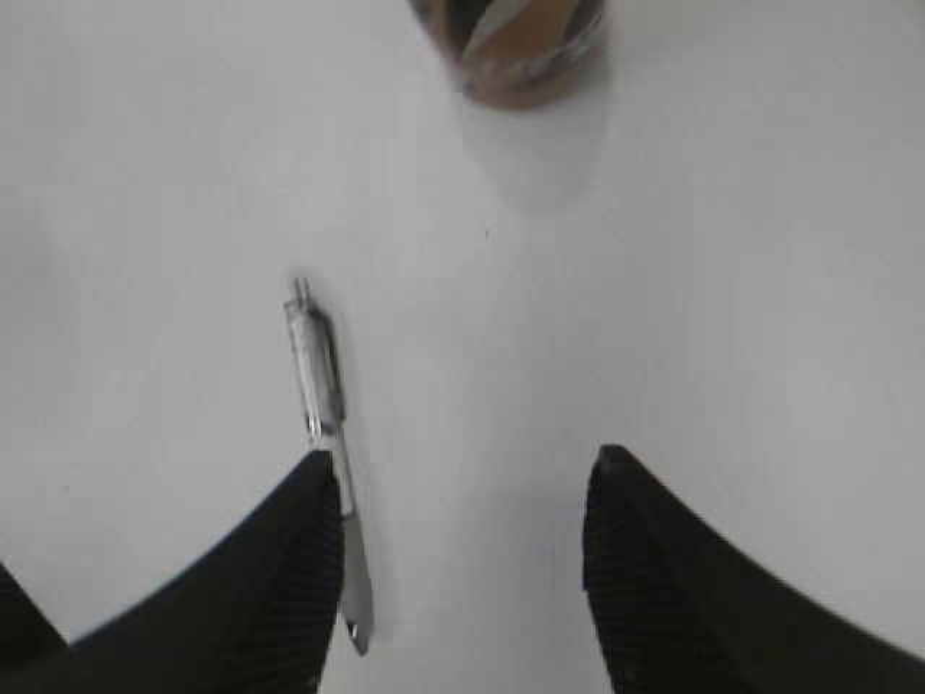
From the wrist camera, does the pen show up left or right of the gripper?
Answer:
Left
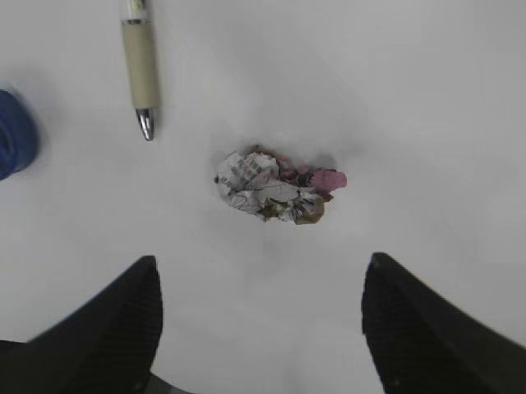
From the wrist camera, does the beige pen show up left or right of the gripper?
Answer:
Left
